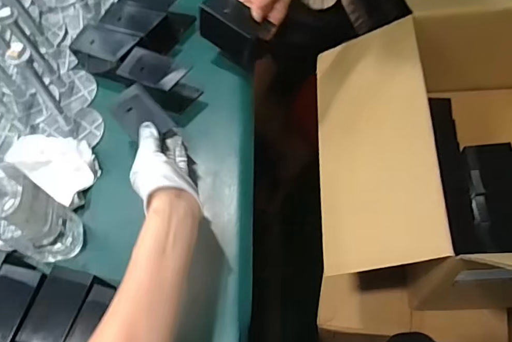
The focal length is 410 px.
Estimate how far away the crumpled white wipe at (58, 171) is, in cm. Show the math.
Opposite edges: (11, 145), (84, 202)
True span ≈ 13.4 cm
Apparent span = √((84 − 11)² + (202 − 145)²) = 93 px
Depth = focal length × true span ÷ apparent span = 410 × 13.4 ÷ 93 = 59.1 cm
